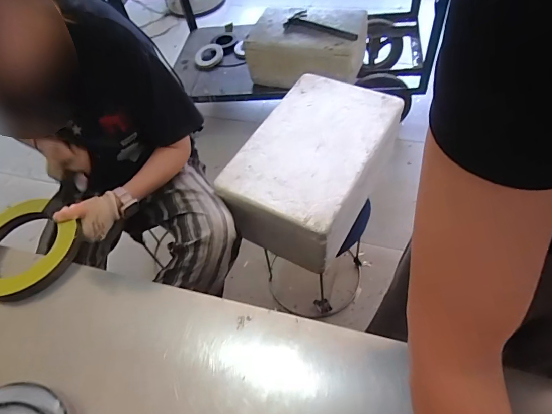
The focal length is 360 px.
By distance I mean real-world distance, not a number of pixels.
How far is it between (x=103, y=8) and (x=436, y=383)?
0.812 m

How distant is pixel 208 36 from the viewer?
2172 millimetres

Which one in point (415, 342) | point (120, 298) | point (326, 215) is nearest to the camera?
point (415, 342)

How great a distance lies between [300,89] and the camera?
101.4 centimetres

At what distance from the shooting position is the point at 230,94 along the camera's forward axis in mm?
1781

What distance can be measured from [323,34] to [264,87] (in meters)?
0.356

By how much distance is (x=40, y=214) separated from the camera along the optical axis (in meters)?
0.751

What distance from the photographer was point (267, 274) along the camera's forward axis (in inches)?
57.30

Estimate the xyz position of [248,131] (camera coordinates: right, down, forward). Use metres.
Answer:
(-0.151, -0.410, 1.994)

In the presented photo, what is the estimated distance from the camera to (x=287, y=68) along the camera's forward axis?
1678 millimetres

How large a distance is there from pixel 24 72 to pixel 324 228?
2.139 feet

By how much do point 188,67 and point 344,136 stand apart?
1415 mm

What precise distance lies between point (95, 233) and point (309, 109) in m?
0.601

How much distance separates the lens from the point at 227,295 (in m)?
1.368

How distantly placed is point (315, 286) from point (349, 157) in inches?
26.66

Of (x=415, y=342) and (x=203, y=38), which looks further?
(x=203, y=38)

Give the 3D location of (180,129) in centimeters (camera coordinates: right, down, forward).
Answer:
(-24.9, -20.0, 94.9)

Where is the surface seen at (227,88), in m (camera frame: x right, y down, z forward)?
(-0.240, -0.581, 1.802)

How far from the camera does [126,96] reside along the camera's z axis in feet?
2.695

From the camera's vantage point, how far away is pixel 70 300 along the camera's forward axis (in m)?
0.631

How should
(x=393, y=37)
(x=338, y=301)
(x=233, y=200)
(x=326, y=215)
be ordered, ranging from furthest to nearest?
(x=393, y=37)
(x=338, y=301)
(x=233, y=200)
(x=326, y=215)

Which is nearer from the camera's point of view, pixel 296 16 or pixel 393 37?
pixel 296 16

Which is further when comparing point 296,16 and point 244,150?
point 296,16
